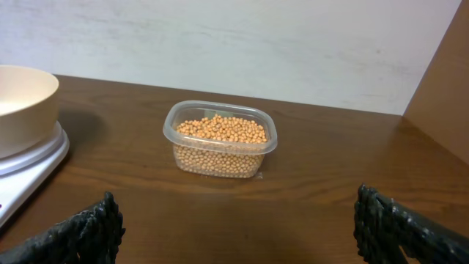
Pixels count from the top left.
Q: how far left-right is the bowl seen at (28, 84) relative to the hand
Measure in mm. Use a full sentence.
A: In the left-right direction, the bowl seen at (28, 84) is displaced from the claw by 291 mm to the left.
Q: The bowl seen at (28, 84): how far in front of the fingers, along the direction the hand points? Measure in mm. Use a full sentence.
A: Along the tool axis, the bowl seen at (28, 84) sits beyond the tool tip by 257 mm.
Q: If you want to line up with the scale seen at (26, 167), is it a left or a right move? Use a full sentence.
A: Horizontally, the scale seen at (26, 167) is offset from the gripper to the left.
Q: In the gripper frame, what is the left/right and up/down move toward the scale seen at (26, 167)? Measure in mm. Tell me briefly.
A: You'd move 248 mm to the left and 86 mm down.
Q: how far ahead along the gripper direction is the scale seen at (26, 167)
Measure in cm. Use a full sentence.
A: Projected onto the approach axis, the distance from the fingertips to the scale seen at (26, 167) comes to 16.5 cm.
